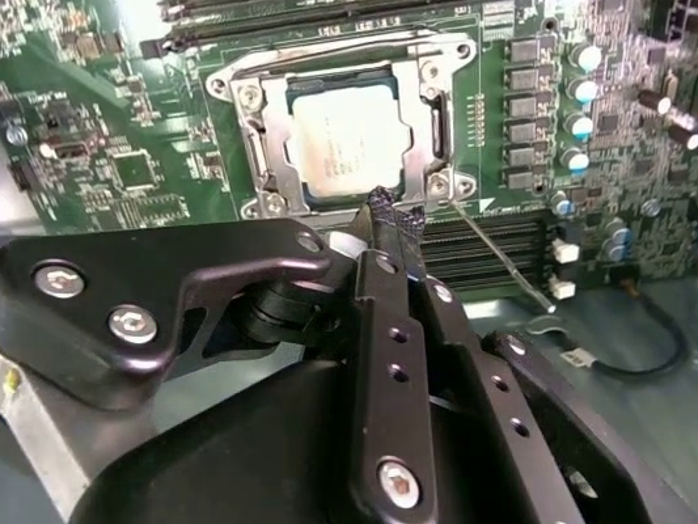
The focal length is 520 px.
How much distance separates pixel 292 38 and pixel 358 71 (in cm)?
2.7

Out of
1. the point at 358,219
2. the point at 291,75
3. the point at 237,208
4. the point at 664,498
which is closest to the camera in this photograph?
the point at 664,498

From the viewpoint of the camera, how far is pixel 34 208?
0.229m

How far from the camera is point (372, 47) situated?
19.2 cm

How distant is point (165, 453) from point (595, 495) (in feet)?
0.244

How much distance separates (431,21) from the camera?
0.617 feet

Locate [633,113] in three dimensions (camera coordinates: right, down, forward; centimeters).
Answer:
(11.3, -5.9, 20.7)

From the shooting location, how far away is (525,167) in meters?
0.217

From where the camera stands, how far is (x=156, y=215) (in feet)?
0.757

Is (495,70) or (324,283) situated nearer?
(324,283)

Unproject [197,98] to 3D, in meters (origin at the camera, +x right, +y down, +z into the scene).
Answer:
(-0.060, -0.064, 0.203)

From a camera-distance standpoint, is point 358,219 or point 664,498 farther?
point 358,219

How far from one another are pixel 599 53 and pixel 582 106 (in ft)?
0.073

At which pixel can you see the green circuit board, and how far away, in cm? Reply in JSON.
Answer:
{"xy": [97, 149], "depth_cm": 21.4}

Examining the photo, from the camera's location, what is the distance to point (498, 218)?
0.760 ft

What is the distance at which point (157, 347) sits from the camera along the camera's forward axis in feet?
0.231

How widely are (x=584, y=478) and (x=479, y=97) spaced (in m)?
0.151

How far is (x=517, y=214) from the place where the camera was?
23.1 centimetres
